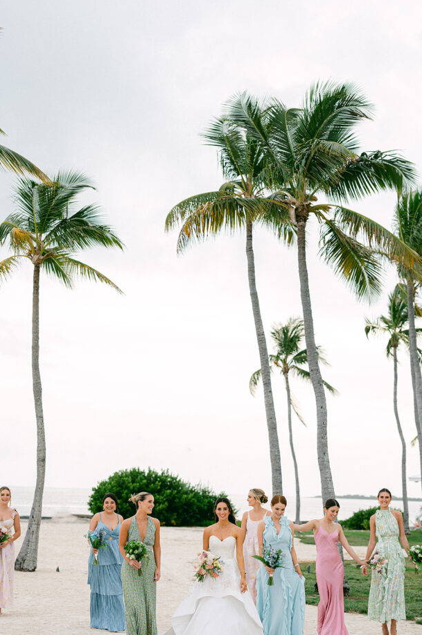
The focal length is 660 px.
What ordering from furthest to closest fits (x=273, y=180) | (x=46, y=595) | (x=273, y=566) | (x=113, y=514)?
(x=273, y=180), (x=46, y=595), (x=113, y=514), (x=273, y=566)

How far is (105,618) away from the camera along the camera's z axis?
9.94 meters

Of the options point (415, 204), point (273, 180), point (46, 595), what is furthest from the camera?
point (415, 204)

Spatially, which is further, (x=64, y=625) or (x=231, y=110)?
(x=231, y=110)

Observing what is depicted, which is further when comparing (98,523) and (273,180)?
(273,180)

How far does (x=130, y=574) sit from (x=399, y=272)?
17.5m

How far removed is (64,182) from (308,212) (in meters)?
6.64

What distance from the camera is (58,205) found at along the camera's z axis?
58.0 ft

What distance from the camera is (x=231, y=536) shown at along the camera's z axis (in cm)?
865

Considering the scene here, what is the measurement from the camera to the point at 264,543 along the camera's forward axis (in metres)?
9.24

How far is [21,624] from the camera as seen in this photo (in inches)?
394

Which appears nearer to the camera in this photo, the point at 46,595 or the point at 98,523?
the point at 98,523

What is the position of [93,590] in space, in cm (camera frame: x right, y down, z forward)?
(-178, 416, 1007)

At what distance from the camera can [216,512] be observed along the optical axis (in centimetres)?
860

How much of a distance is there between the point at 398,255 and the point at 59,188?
8892 millimetres

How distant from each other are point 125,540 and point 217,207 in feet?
36.0

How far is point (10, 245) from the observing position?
60.3 ft

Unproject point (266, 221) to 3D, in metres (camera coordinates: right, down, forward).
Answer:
(1.60, -2.77, 19.19)

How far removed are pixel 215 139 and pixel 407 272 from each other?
856 cm

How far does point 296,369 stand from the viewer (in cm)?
3782

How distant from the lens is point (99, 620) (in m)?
9.96

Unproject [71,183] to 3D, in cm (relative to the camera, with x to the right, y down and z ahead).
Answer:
(-377, -361, 1798)

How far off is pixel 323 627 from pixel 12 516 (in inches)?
215
